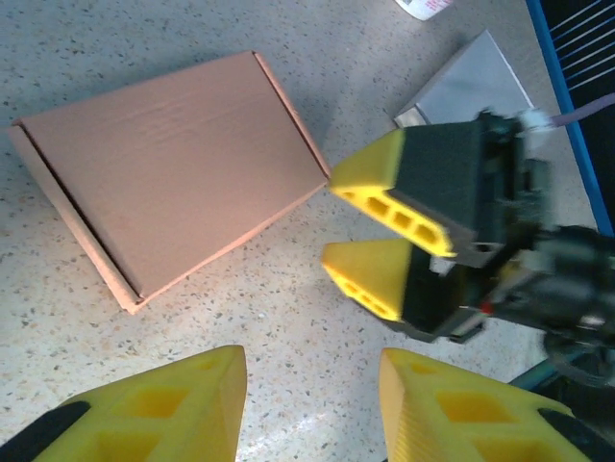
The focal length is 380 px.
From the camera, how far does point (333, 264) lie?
0.248m

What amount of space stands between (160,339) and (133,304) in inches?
1.82

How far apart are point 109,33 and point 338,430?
0.313m

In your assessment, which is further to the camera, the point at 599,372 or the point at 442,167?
the point at 599,372

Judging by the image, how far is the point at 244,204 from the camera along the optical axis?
8.73 inches

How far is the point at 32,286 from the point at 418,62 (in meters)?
0.407

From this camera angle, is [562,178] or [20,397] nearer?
[20,397]

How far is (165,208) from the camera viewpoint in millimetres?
197

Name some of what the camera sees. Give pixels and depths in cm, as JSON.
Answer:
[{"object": "box", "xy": [173, 173], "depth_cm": 20.2}]

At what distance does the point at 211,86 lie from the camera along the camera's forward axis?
0.225 m

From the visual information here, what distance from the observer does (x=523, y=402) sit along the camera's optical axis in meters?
0.064

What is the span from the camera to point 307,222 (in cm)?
29.1

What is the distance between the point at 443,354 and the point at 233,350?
0.298 meters

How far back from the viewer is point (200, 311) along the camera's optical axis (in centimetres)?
23.6

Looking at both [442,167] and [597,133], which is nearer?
[442,167]

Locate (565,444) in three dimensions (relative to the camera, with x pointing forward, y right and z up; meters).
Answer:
(0.054, 0.037, -0.031)

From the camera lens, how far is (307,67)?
1.071ft

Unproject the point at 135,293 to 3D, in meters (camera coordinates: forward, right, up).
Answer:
(0.181, -0.084, -0.030)
